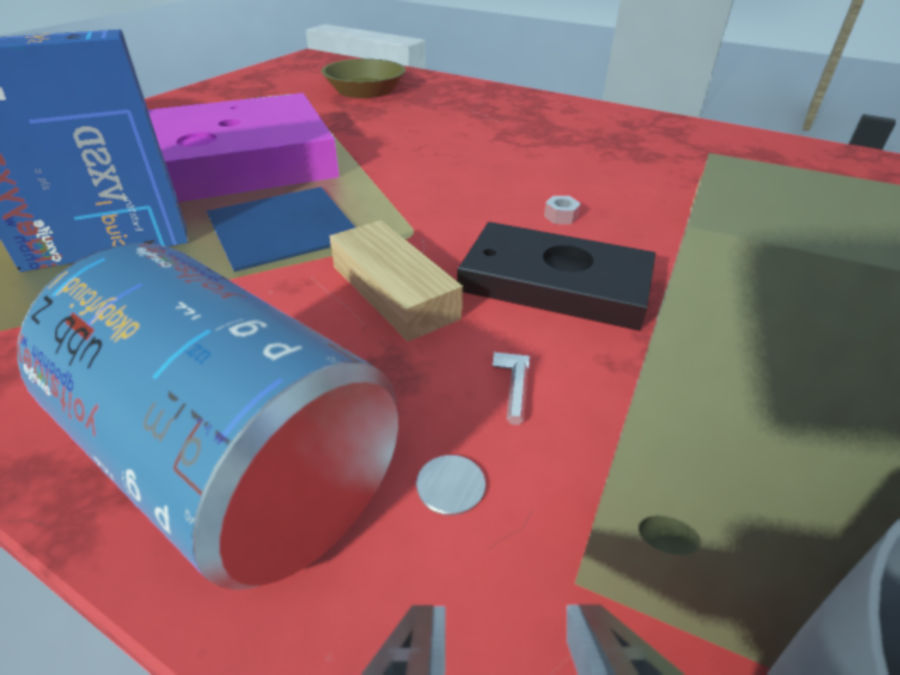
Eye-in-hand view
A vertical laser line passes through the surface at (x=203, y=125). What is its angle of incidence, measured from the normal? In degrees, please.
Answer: 1
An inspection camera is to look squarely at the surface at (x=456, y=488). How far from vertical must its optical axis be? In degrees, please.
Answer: 0
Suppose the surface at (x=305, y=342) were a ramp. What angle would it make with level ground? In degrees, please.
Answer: 29
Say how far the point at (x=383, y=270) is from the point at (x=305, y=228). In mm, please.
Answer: 93
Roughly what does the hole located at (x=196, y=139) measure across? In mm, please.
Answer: 27
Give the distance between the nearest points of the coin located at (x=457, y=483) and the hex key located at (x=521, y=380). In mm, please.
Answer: 25
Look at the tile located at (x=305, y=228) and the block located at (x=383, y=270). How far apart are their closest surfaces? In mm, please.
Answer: 18
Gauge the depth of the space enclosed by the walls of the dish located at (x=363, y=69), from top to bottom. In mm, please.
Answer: 15
